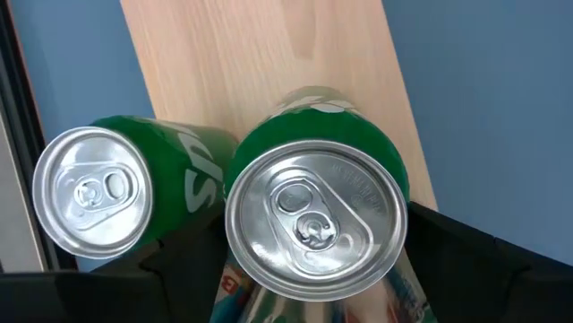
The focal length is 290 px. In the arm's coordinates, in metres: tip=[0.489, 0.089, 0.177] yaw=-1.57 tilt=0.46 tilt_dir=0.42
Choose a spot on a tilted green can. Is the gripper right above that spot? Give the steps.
Tilted green can: pixel (312, 215)
Where the gripper would land: (315, 215)
Offset right in the image ≈ 0.001 m
Offset up in the image ≈ 0.002 m
Image right, in the arm's axes = (cos(yaw), sin(yaw)) = (cos(-1.57), sin(-1.57)) = (0.001, -1.000)
Image up, in the arm's axes = (-sin(yaw), cos(yaw)) = (1.000, 0.001)
Move = offset right * image right + offset up * image up = 0.001 * (0.001, -1.000) + 0.002 * (1.000, 0.001) = (0.002, -0.001) m
Goal = tip + move = (0.489, 0.089) + (0.002, -0.001) = (0.491, 0.088) m
Distance to move = sqrt(0.002^2 + (-0.001)^2) = 0.002 m
Lined up (within 0.02 m)? 0.002 < 0.02, so yes
